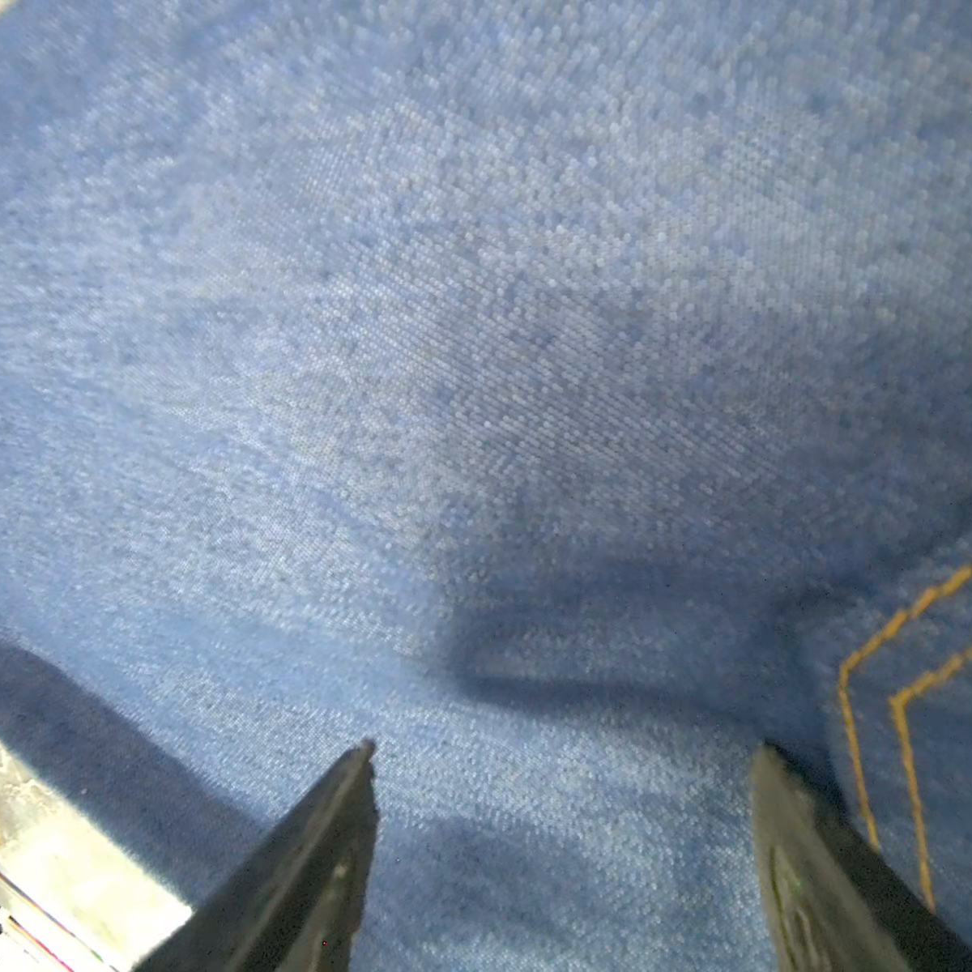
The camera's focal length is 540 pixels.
Euclidean distance to the denim near (443, 379) from fingertips = 67 millimetres
